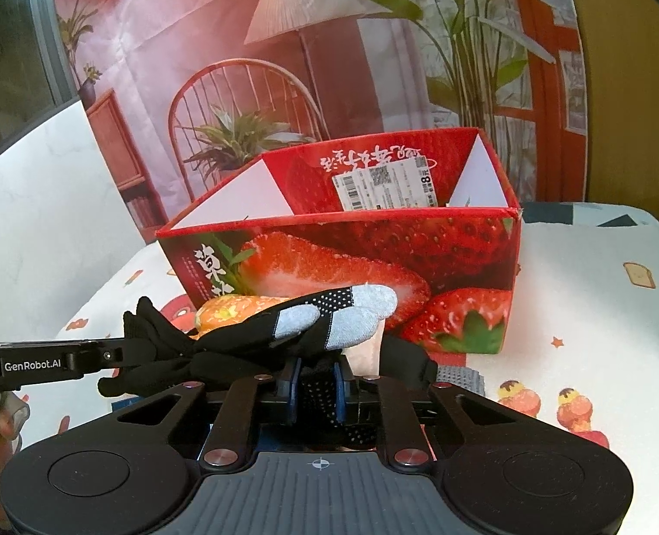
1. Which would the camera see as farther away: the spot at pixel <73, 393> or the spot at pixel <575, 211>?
spot at pixel <575, 211>
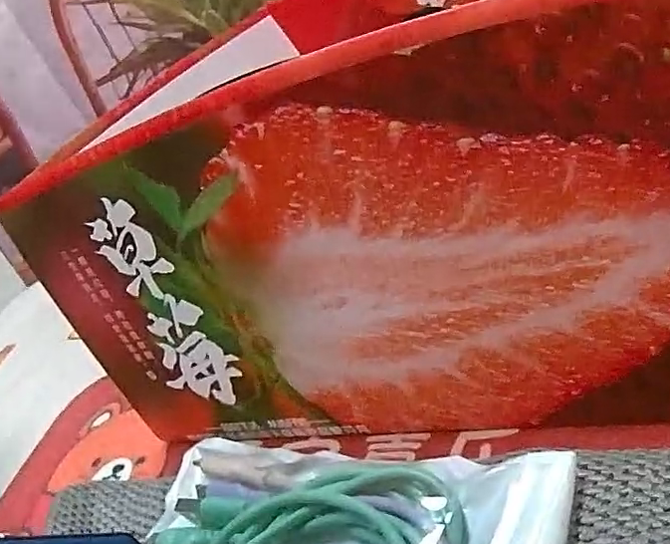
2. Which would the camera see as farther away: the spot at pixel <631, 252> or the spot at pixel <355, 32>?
spot at pixel <355, 32>
